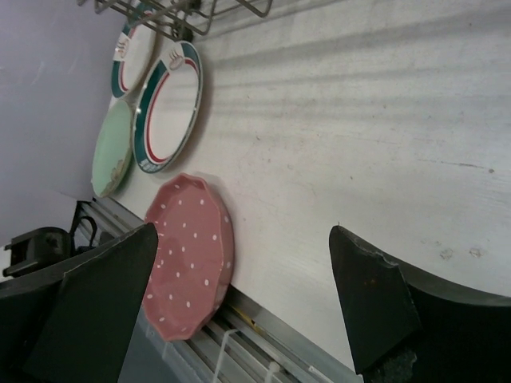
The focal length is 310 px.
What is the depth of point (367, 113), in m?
0.24
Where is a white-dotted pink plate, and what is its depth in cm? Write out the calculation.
Location: (192, 269)
Opposite edges: (187, 338), (190, 175)
Apparent size = √((190 - 187)² + (338 - 175)²) = 163 px
True size ≈ 18.1 cm
Distance from the camera = focal length × true size / apparent size = 310 × 18.1 / 163 = 34.4 cm
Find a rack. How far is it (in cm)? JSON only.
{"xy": [176, 19], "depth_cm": 40.1}
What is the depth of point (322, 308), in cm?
24.7
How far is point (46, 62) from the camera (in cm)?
67.0
